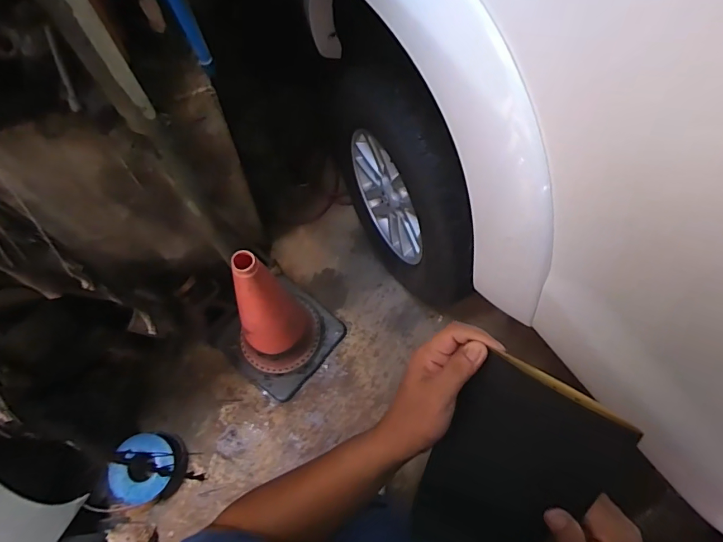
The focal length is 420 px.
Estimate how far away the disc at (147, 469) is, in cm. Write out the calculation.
Opposite edges: (106, 469), (187, 469)
Real size ≈ 26.1 cm
Apparent size = 187 - 106 = 81 px
Depth = focal length × real size / apparent size = 420 × 26.1 / 81 = 135.3 cm
